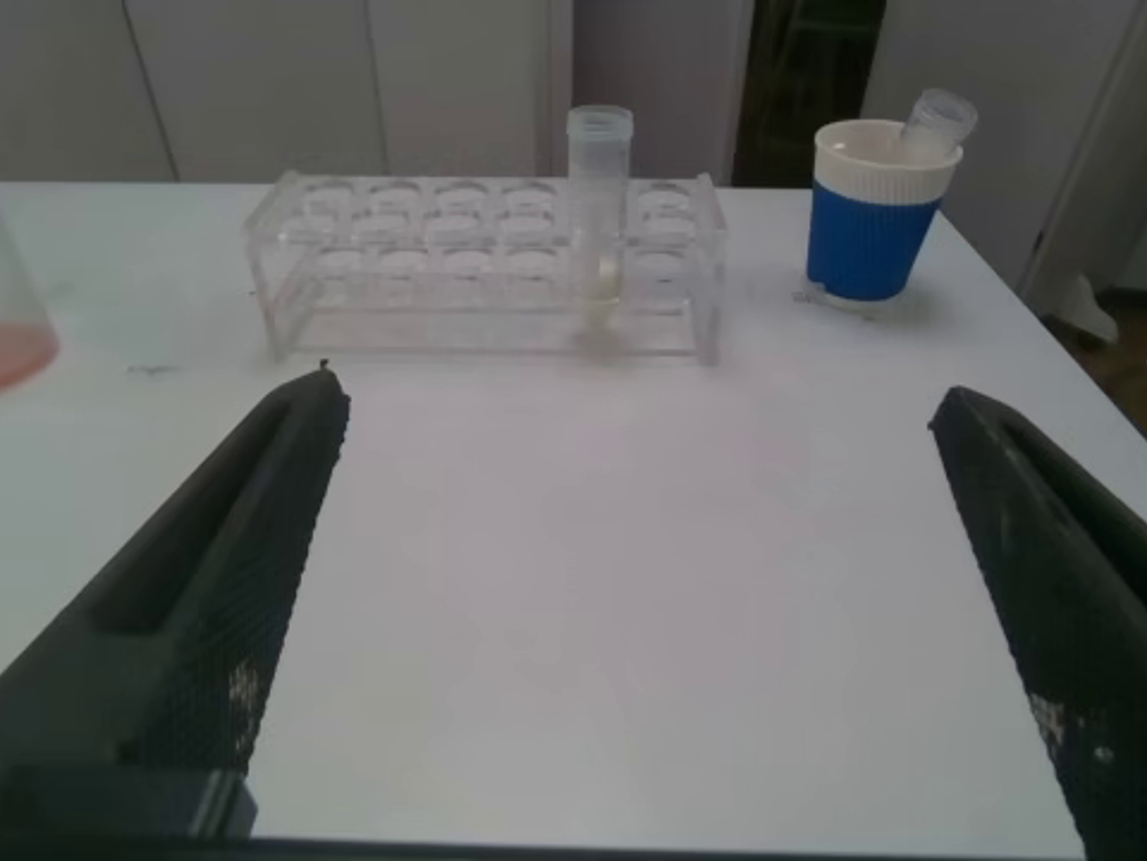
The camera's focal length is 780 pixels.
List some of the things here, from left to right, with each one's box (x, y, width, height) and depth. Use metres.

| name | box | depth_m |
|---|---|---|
| clear test tube rack | [244, 172, 482, 192] | 0.402 |
| clear plastic test tube | [566, 105, 67, 220] | 0.357 |
| blue paper cup | [808, 120, 155, 186] | 0.412 |
| clear plastic test tube | [898, 88, 79, 77] | 0.398 |

